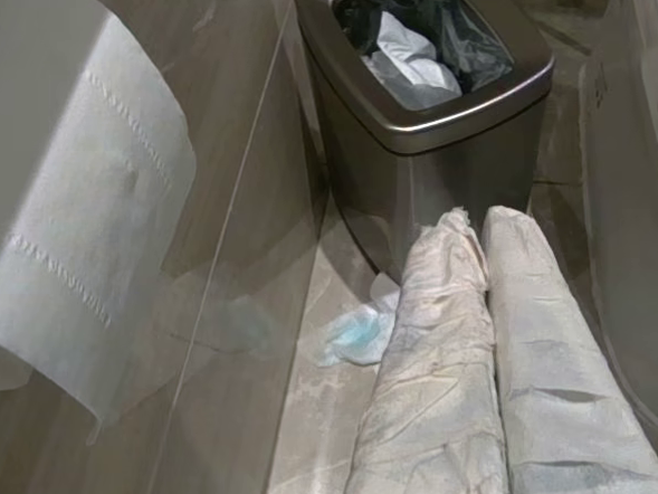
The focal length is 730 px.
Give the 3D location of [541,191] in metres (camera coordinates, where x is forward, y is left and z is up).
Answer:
(0.915, -0.276, 0.071)

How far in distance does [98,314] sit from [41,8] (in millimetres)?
89

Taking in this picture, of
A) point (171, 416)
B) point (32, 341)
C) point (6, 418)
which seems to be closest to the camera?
point (32, 341)

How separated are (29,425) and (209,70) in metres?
0.281

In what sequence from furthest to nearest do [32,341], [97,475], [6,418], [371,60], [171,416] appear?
[371,60] → [171,416] → [97,475] → [6,418] → [32,341]

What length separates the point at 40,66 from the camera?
0.214 m

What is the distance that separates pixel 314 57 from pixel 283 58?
0.155 ft

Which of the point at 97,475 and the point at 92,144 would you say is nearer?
the point at 92,144

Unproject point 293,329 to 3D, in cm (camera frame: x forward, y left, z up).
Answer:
(82.6, 3.6, -9.4)

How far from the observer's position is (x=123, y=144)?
9.16 inches

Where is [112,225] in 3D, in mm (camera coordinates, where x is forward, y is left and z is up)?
(230, 65, 6)

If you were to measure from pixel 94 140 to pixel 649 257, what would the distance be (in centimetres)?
44.2

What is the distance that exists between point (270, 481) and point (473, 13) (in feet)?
1.691

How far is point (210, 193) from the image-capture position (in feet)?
1.848

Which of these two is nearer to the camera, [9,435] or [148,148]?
[148,148]

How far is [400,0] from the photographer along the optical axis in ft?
2.423

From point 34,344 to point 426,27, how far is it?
64.2 cm

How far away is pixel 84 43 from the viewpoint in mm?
222

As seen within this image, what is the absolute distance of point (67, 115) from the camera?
215 millimetres

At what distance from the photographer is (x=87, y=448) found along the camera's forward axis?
1.402 ft

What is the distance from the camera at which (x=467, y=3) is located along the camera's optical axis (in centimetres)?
68.6

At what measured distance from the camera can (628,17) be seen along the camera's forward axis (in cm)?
52.3

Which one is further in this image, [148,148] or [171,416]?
[171,416]
